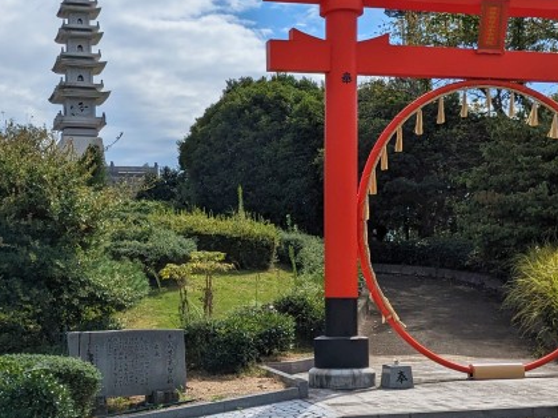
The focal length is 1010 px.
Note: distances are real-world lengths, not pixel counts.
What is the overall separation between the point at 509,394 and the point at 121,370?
368 cm

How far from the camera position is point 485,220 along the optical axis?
18140 mm

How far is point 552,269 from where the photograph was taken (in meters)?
14.3

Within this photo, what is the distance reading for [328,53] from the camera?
10013 millimetres

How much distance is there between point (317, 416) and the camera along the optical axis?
27.8 feet

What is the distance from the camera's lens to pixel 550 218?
17.5 meters

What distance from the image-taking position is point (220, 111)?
28.5 m

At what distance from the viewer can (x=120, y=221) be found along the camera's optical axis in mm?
11680

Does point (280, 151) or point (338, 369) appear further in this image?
point (280, 151)

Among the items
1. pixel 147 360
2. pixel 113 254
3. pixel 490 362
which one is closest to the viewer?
pixel 147 360

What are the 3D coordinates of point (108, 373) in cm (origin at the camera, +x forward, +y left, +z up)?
(906, 153, -148)

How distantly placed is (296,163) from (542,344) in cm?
1280

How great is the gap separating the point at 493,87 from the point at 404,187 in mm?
12946

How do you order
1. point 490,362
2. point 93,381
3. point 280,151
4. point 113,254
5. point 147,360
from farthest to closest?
point 280,151, point 113,254, point 490,362, point 147,360, point 93,381

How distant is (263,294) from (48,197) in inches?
259

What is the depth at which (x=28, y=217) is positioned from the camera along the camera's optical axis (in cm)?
1065

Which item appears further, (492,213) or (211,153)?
(211,153)

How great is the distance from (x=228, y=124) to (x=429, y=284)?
30.2 ft

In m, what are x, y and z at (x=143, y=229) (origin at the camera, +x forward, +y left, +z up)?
(19.51, 2.64, -0.40)

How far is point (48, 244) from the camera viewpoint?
10661 mm

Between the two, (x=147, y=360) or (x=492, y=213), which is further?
(x=492, y=213)

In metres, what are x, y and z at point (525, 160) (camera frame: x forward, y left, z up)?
(17.54, -4.30, 0.85)

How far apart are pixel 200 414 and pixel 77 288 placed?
248cm
